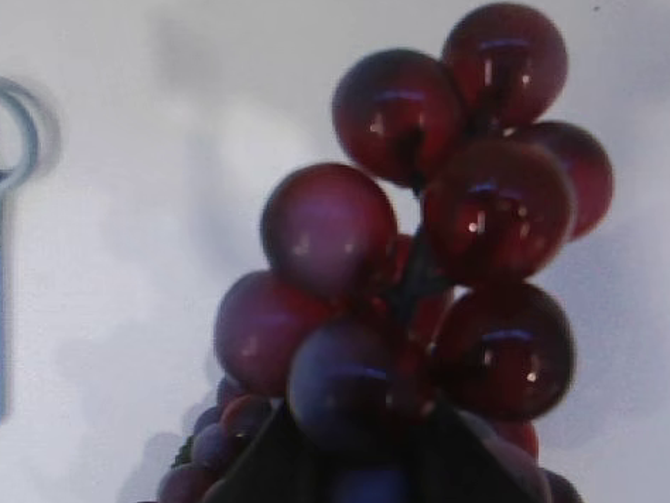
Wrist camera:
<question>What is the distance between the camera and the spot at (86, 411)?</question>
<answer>10.0in.</answer>
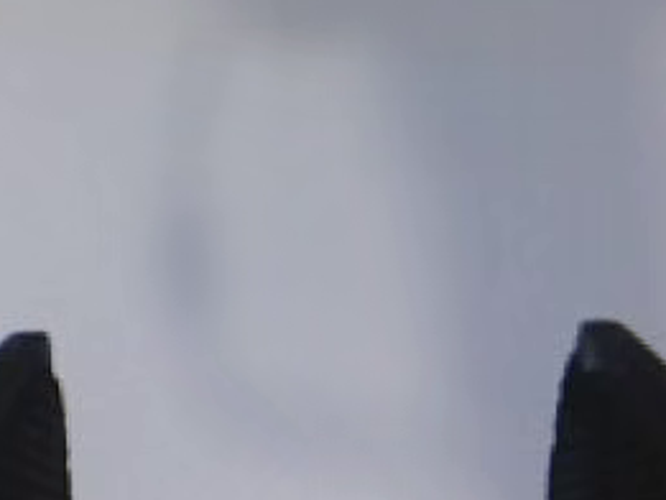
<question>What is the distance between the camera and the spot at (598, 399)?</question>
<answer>4.1in.</answer>
